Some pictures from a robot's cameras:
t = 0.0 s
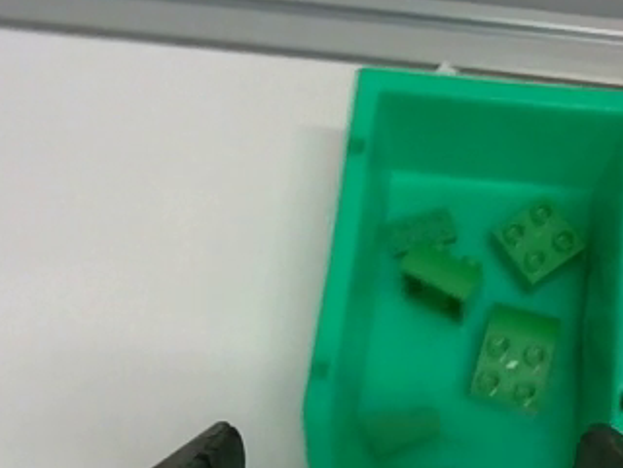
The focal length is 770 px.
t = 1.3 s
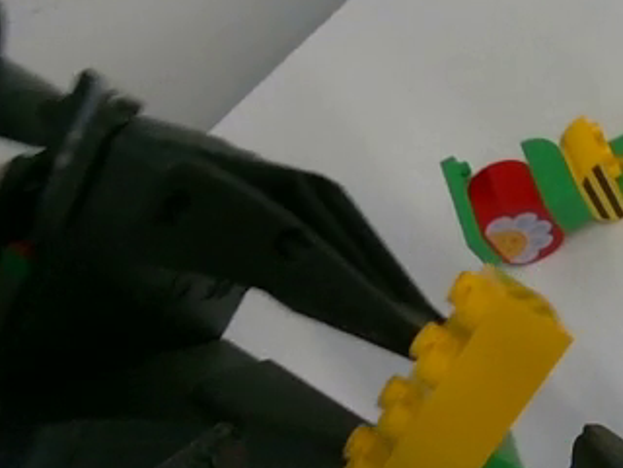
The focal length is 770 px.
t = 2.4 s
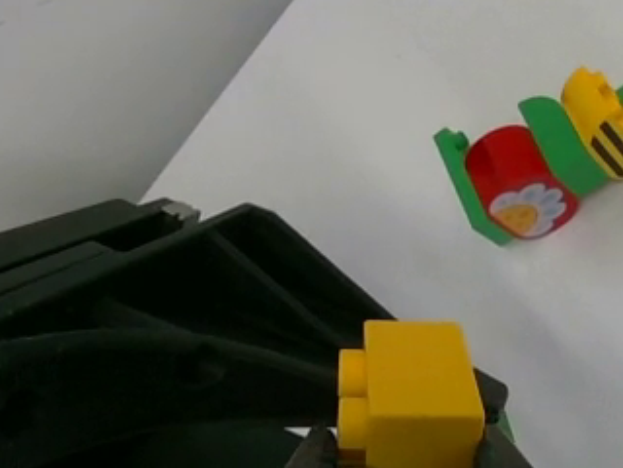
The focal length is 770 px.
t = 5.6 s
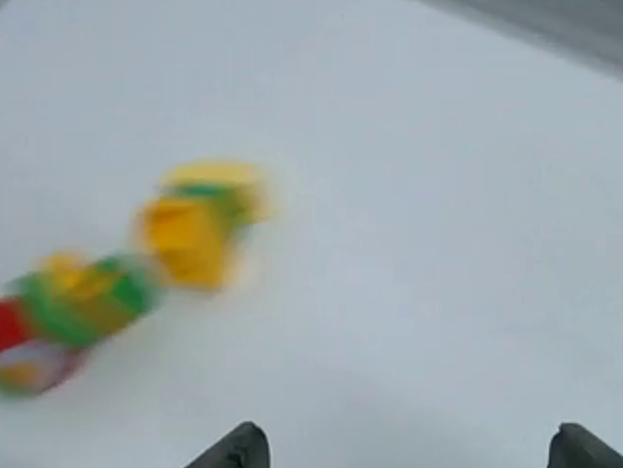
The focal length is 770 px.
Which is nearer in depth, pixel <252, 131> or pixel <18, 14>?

pixel <252, 131>

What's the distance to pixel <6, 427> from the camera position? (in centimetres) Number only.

51

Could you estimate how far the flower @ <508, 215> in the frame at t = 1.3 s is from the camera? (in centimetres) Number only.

40

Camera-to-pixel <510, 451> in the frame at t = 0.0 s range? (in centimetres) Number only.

33

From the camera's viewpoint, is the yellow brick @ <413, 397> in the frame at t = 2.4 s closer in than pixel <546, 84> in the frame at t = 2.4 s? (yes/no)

yes

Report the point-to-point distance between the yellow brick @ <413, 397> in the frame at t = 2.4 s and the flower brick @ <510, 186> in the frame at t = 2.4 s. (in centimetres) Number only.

25

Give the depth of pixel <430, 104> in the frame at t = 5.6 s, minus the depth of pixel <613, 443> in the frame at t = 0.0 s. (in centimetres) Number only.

39

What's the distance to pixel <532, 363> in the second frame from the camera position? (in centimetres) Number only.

16

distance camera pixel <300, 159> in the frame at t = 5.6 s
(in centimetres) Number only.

53

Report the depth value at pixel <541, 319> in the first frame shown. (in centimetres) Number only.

33

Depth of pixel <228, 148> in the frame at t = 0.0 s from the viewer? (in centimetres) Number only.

40

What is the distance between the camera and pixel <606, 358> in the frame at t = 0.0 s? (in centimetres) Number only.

28

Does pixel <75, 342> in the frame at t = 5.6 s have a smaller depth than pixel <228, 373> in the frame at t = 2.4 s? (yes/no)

no

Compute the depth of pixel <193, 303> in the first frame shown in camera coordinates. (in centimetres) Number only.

38

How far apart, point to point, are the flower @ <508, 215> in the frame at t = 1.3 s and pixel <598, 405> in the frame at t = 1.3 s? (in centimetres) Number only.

11

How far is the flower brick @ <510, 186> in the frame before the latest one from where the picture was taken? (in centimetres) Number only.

36

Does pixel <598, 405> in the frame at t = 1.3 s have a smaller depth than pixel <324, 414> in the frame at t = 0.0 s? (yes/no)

no

